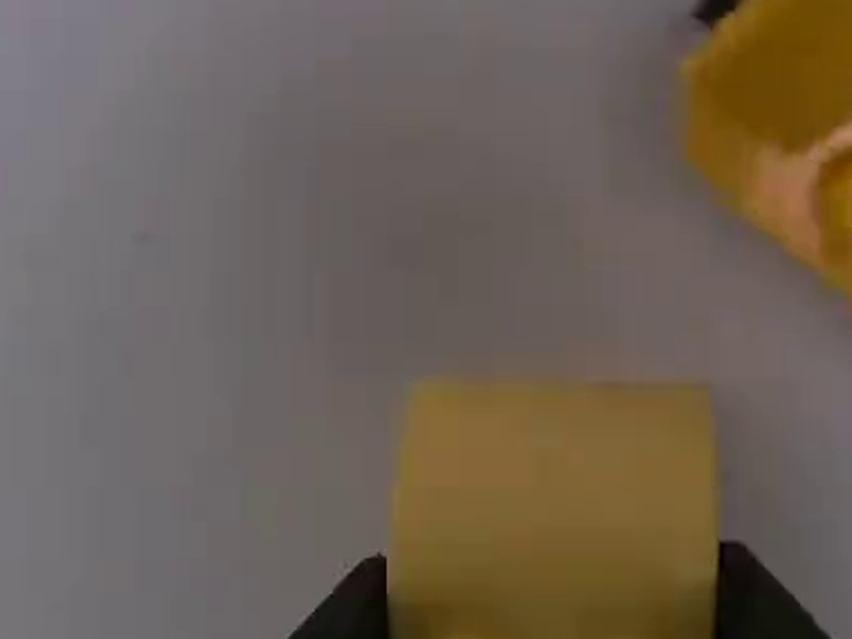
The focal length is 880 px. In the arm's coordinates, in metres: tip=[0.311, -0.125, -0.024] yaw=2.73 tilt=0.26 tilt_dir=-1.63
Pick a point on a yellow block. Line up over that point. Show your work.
Yellow block: at (554, 507)
Where the gripper would land: (554, 597)
Offset right in the picture ≈ 0.000 m
Offset up in the picture ≈ 0.017 m
Picture right, in the arm's axes = (cos(yaw), sin(yaw)) = (cos(2.73), sin(2.73)) = (-0.916, 0.400)
Picture up, in the arm's axes = (-sin(yaw), cos(yaw)) = (-0.400, -0.916)
Move = offset right × picture right + offset up × picture up = 0.000 × (-0.916, 0.400) + 0.017 × (-0.400, -0.916) = (-0.007, -0.016) m
Target = tip + move = (0.311, -0.125) + (-0.007, -0.016) = (0.304, -0.141) m
Distance to move = √((-0.007)² + (-0.016)²) = 0.017 m
Lined up already (within 0.02 m)? 0.017 < 0.02, so yes
